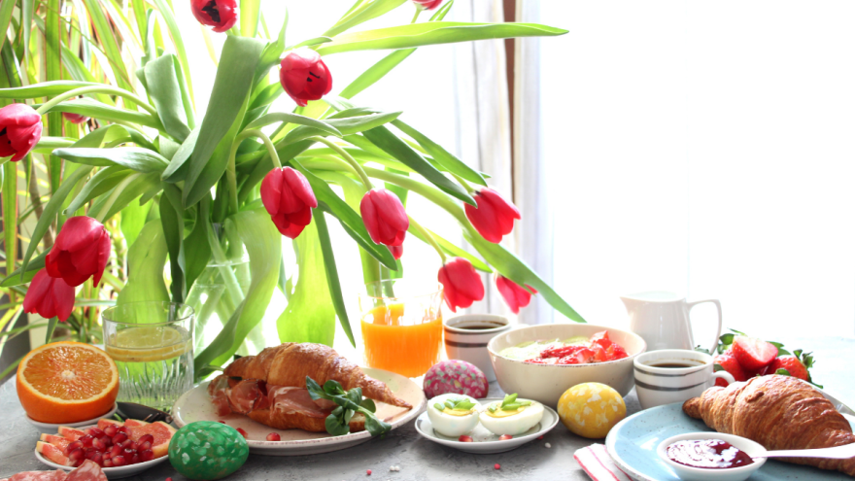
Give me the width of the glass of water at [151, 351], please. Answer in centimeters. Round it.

That'd be about 7 centimeters.

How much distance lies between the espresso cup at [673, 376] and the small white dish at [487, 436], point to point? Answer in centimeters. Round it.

Roughly 17 centimeters.

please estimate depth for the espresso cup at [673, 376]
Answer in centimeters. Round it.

I'd say 78 centimeters.

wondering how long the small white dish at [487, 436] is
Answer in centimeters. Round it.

I'd say 11 centimeters.

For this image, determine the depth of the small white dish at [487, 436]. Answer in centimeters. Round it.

Somewhere near 75 centimeters.

